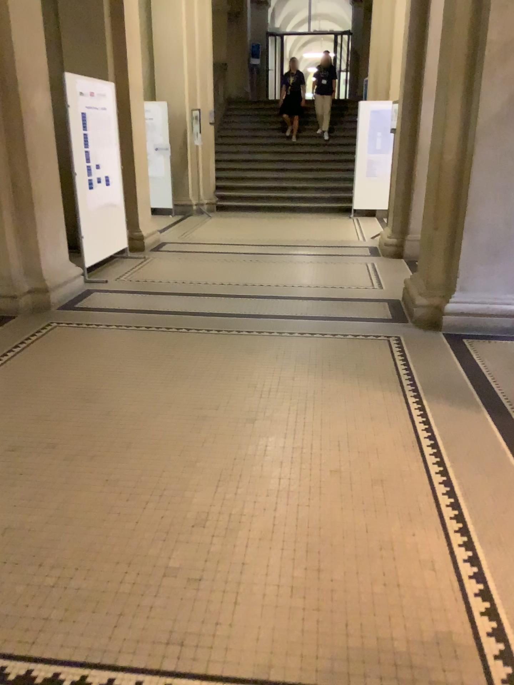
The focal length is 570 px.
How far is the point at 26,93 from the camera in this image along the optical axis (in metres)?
4.68

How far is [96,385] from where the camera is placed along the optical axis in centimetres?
340

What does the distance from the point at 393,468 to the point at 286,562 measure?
785mm

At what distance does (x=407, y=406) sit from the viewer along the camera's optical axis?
10.3 ft

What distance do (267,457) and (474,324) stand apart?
2315 millimetres

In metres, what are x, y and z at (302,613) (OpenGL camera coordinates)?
(0.15, -0.87, -1.78)

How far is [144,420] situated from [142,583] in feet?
3.83

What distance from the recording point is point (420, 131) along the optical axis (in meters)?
4.62

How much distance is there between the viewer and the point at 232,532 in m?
2.14

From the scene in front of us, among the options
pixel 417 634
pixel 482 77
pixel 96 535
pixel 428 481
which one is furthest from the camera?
pixel 482 77

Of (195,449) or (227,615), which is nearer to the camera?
(227,615)

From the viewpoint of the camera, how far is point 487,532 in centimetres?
213

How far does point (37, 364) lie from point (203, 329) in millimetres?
1239

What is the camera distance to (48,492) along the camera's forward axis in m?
2.38

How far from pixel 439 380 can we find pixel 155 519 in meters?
2.00

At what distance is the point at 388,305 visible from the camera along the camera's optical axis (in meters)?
4.86

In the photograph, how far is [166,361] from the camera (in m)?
3.75

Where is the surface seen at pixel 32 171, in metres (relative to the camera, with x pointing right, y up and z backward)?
(-1.87, 1.37, -4.75)

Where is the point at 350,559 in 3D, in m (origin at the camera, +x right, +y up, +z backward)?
(0.33, -0.79, -2.00)

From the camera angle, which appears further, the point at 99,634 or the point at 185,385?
the point at 185,385

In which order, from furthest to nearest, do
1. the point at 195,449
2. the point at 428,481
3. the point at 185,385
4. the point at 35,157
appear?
the point at 35,157 > the point at 185,385 > the point at 195,449 > the point at 428,481

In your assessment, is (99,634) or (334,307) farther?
(334,307)

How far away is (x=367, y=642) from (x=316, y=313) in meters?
3.21
